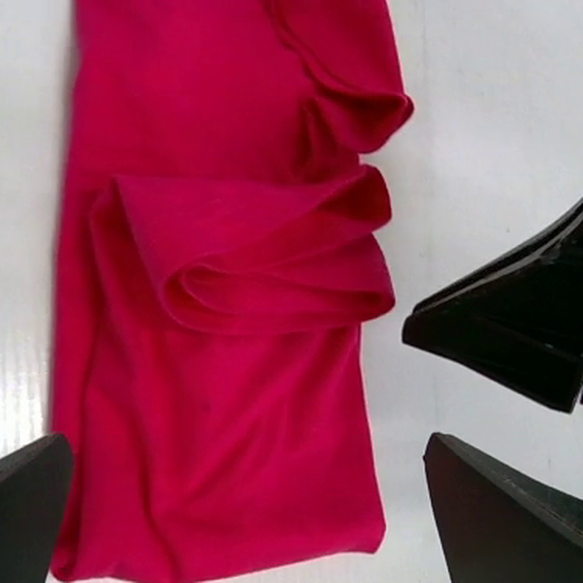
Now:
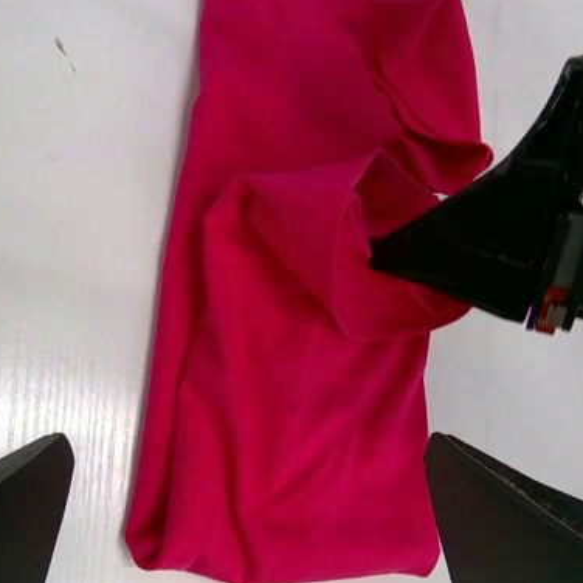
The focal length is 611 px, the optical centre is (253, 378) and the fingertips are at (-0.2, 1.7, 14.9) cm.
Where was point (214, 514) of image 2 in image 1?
[129, 518]
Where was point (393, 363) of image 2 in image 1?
[317, 343]
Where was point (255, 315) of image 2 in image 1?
[158, 310]
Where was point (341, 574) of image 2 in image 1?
[279, 561]
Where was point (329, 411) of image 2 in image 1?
[249, 400]
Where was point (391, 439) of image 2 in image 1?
[323, 420]
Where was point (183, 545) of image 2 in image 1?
[99, 553]
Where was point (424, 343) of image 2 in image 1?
[351, 331]
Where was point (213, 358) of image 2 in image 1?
[119, 359]
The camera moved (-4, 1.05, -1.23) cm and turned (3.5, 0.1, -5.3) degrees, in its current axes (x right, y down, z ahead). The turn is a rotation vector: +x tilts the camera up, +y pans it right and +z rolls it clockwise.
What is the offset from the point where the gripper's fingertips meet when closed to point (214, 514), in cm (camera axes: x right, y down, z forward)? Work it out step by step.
In image 1: (129, 518)
Lens distortion: small
Without the rotation = (129, 518) rotated by (-3.5, -0.1, 5.3) degrees = (112, 546)
Parallax in x = 112 − 214 = -102 px
Pixels from centre = 112 − 253 = -141 px
Depth = (focal length × move right − pixels from centre × move ahead) / parallax = (611 × (-4) − (-141) × (-1.23)) / (-102) = (-2444 − 173.43) / (-102) = -2617.43 / (-102) = 25.7 cm
Right of the camera = (x − centre x) × depth / focal length = (214 − 253) × 25.7 / 611 = -1.6 cm
Down from the camera = (y − centre y) × depth / focal length = (514 − 378) × 25.7 / 611 = 5.7 cm
Offset = (right, down, depth) − fingertips = (-1.6, 5.7, 25.7) − (-0.2, 1.7, 14.9) = (-1.4, 4.0, 10.8) cm
Would the fingertips close on that exact spot? no
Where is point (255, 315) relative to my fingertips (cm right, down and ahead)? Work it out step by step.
In image 1: (158, 310)
Lens distortion: small
Without the rotation = (158, 310) rotated by (-3.5, -0.1, 5.3) degrees = (162, 339)
Parallax in x = 162 − 255 = -93 px
Pixels from centre = 162 − 253 = -91 px
Depth = (focal length × move right − pixels from centre × move ahead) / parallax = (611 × (-4) − (-91) × (-1.23)) / (-93) = (-2444 − 111.93) / (-93) = -2555.93 / (-93) = 27.5 cm
Right of the camera = (x − centre x) × depth / focal length = (255 − 253) × 27.5 / 611 = 0.1 cm
Down from the camera = (y − centre y) × depth / focal length = (315 − 378) × 27.5 / 611 = -2.8 cm
Offset = (right, down, depth) − fingertips = (0.1, -2.8, 27.5) − (-0.2, 1.7, 14.9) = (0.3, -4.5, 12.6) cm
Would the fingertips close on that exact spot? no
